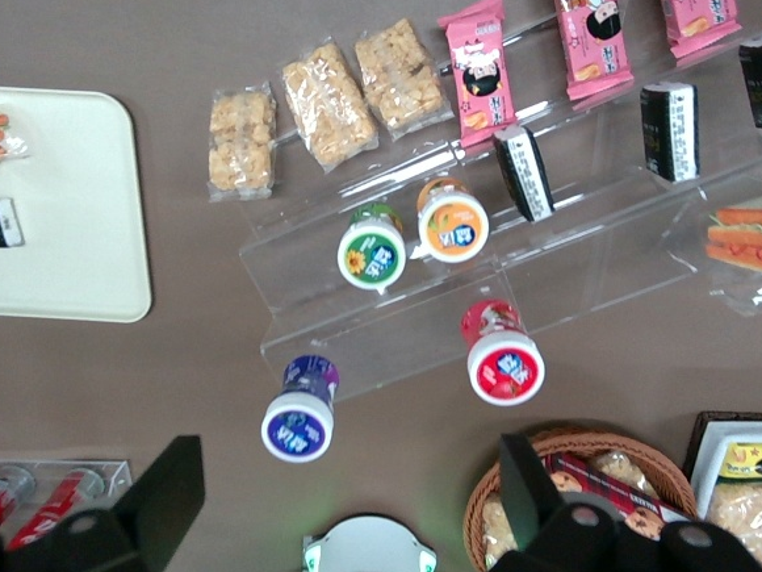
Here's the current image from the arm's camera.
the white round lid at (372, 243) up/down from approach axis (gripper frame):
3.8 cm up
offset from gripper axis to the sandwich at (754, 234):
28.3 cm to the right, 4.7 cm up
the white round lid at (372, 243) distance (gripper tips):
25.7 cm
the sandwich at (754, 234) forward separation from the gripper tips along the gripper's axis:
23.0 cm
